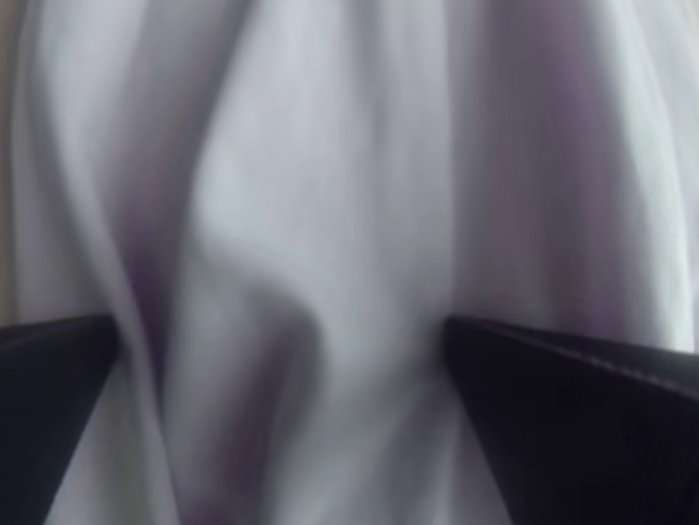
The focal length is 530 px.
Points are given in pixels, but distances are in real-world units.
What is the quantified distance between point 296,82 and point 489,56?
44mm

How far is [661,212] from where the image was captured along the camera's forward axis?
101mm

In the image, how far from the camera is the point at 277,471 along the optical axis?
95 millimetres

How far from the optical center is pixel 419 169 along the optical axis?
0.101 m

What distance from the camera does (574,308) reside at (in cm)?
10.4

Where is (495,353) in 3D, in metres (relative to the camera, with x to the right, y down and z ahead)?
(0.025, 0.016, 0.089)

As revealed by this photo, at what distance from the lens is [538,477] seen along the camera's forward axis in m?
0.075

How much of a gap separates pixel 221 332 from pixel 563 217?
0.073 m

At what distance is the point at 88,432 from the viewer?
0.312 feet

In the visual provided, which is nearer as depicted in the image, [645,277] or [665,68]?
[645,277]

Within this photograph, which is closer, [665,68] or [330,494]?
[330,494]

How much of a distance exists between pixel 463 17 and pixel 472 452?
0.305ft

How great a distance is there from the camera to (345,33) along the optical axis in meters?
0.097

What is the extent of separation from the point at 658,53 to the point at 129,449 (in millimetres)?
166

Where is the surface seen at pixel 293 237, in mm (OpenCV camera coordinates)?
(-10, -4, 95)

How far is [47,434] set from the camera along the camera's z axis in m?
0.072
